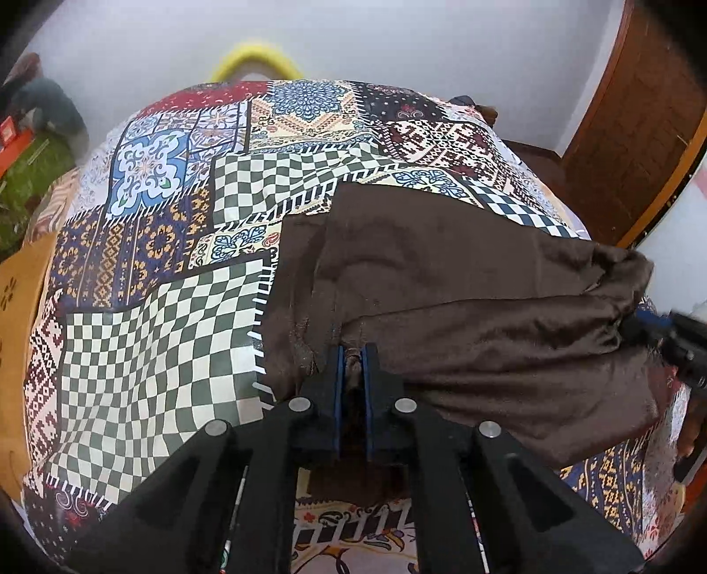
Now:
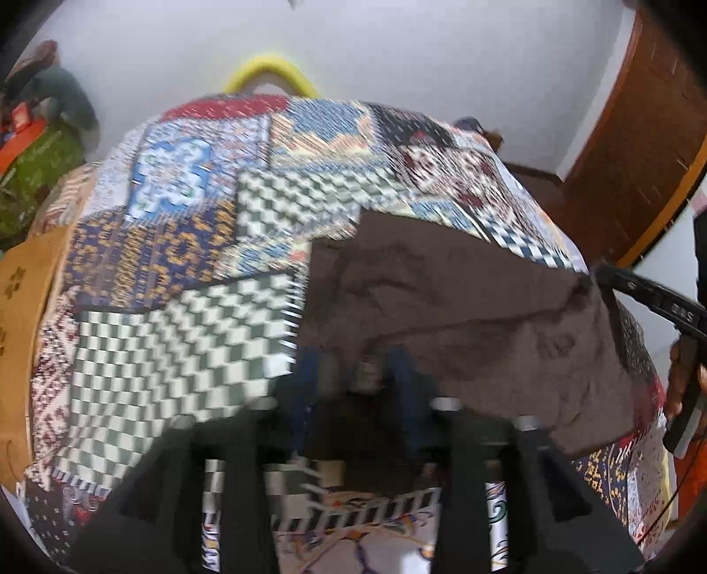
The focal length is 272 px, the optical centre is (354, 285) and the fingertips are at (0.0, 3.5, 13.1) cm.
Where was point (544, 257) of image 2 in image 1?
[546, 226]
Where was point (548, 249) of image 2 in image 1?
[550, 219]
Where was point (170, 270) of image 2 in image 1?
[149, 265]
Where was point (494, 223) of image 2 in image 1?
[489, 191]
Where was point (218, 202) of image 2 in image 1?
[195, 190]
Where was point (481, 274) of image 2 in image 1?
[477, 245]
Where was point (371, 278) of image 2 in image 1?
[350, 256]
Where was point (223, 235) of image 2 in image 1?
[199, 224]
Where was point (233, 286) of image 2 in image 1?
[207, 276]
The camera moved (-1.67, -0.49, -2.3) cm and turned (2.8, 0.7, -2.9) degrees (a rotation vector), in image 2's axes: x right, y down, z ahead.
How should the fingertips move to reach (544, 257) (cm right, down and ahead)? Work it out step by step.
Match in image 1: (546, 226)
Lens distortion: too large to triangulate
Estimated depth ≈ 21.9 cm
Right of the camera ≈ 18.6 cm
Down from the camera ≈ -2.8 cm
Offset = (right, down, depth) − fingertips = (18.6, -2.8, 21.9) − (0.0, 3.5, 13.1) = (18.6, -6.3, 8.8) cm
Between the fingers? no
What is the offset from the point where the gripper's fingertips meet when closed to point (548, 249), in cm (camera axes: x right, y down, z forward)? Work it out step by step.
Match in image 1: (550, 219)
Lens distortion: too large to triangulate
Estimated depth ≈ 22.8 cm
Right of the camera ≈ 20.1 cm
Down from the camera ≈ -3.7 cm
Offset = (right, down, depth) − fingertips = (20.1, -3.7, 22.8) − (0.0, 3.5, 13.1) = (20.1, -7.2, 9.7) cm
Between the fingers? no
